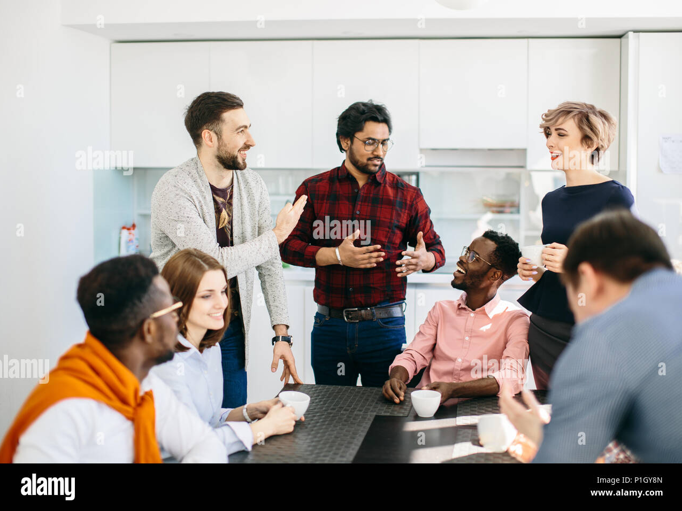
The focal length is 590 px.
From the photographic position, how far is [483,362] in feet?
6.96

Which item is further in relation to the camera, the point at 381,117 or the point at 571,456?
the point at 381,117

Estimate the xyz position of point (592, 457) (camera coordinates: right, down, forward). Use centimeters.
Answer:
(39, 32, 92)

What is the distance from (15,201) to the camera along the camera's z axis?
126 inches

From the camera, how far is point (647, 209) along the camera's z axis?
3.52 m

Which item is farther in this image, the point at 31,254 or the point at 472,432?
the point at 31,254

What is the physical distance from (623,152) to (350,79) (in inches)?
69.4

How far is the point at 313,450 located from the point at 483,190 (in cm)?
325

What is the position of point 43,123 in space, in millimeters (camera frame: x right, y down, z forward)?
(-1681, -748, 3350)

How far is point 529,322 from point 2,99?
289cm

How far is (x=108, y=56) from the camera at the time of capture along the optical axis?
4000 mm

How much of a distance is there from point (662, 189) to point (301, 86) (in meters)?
2.31

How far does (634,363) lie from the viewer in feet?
2.90

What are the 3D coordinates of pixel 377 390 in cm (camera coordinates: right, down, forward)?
(11, 43, 187)

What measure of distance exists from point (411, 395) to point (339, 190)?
4.06 ft

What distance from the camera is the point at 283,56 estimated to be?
153 inches

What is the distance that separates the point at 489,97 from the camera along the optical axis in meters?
3.77

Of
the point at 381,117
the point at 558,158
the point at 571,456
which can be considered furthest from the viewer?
the point at 381,117

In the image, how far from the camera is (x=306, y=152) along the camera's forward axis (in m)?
3.94

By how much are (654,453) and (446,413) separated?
752mm

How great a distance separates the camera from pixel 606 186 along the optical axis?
6.67 feet

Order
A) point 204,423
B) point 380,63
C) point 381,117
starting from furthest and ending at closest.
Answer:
point 380,63 → point 381,117 → point 204,423
